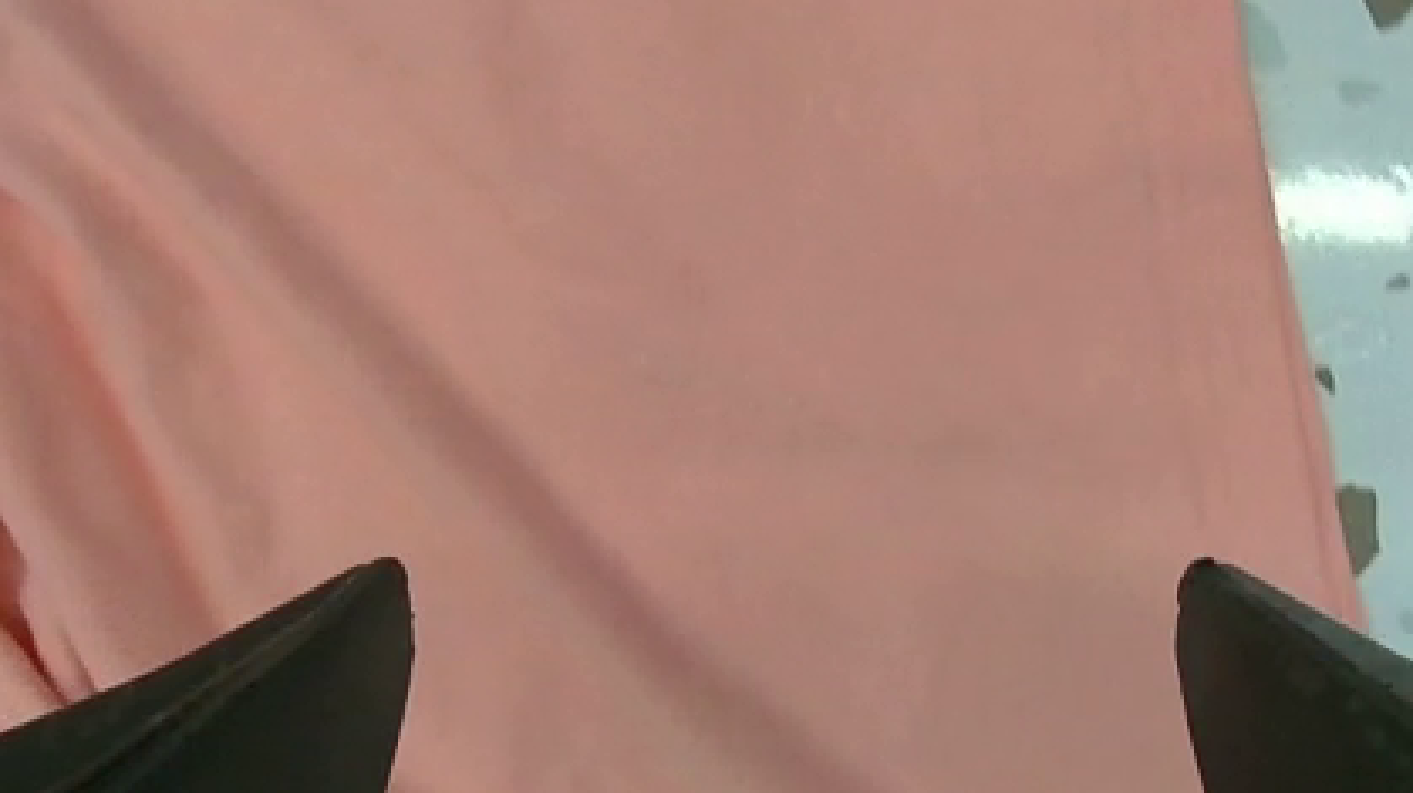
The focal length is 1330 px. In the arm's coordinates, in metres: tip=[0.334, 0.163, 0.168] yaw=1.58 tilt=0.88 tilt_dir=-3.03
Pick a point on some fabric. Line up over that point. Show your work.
Fabric: at (585, 113)
Spot straight below the gripper: (876, 515)
Gap right in the picture ≈ -0.066 m
Gap up in the picture ≈ 0.091 m
Picture right, in the arm's axes = (cos(yaw), sin(yaw)) = (cos(1.58), sin(1.58)) = (-0.009, 1.000)
Picture up, in the arm's axes = (-sin(yaw), cos(yaw)) = (-1.000, -0.009)
Move = gap right * picture right + gap up * picture up = -0.066 * (-0.009, 1.000) + 0.091 * (-1.000, -0.009) = (-0.090, -0.067) m
New position = tip + move = (0.334, 0.163) + (-0.090, -0.067) = (0.244, 0.096) m
Length of the move = sqrt((-0.090)^2 + (-0.067)^2) = 0.112 m
Lined up before moving (within 0.02 m)? 0.112 >= 0.02, so no
